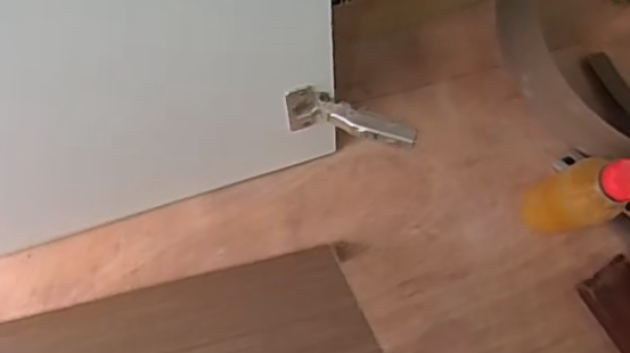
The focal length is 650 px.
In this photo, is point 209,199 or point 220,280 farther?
point 209,199

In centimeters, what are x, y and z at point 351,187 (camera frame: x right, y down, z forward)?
(3.5, 1.0, 61.7)

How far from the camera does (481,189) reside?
0.62 meters

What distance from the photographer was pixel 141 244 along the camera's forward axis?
23.94 inches

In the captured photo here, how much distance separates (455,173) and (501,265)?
99mm

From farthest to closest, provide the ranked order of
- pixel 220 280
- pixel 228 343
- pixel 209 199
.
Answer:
1. pixel 209 199
2. pixel 220 280
3. pixel 228 343

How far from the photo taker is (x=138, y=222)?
62.0 centimetres

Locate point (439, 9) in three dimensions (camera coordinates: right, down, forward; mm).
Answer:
(130, -175, 672)

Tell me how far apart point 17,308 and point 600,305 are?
1.733 ft

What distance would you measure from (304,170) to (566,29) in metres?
0.30

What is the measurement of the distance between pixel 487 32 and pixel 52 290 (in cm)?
49.4

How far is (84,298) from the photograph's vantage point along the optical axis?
23.29 inches

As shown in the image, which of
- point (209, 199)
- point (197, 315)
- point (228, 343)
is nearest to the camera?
point (228, 343)

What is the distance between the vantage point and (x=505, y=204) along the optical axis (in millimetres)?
623

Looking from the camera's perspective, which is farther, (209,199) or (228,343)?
(209,199)

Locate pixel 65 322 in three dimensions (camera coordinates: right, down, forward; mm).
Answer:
(-211, 124, 554)

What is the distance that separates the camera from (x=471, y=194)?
61.9 cm

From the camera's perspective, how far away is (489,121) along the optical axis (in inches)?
25.37

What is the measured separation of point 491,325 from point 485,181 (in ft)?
0.45

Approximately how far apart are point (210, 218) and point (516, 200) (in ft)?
0.97

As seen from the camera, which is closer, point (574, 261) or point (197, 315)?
point (197, 315)

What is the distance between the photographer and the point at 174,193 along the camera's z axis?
2.141 feet

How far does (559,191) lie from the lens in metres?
0.52
